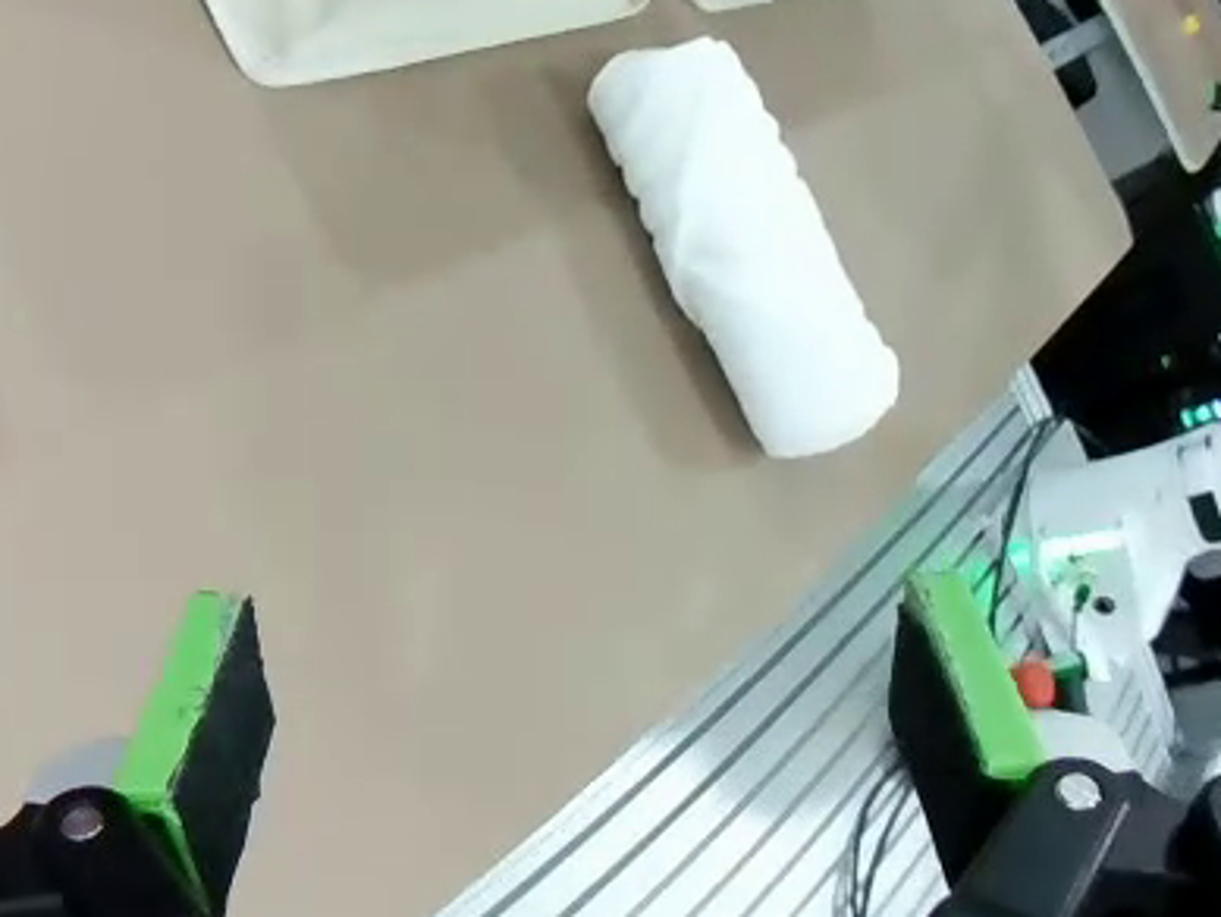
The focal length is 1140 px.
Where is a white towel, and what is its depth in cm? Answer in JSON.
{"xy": [758, 277], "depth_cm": 52.2}
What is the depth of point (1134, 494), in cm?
92.0
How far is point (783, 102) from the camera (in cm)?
69.6
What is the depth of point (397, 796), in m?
0.375
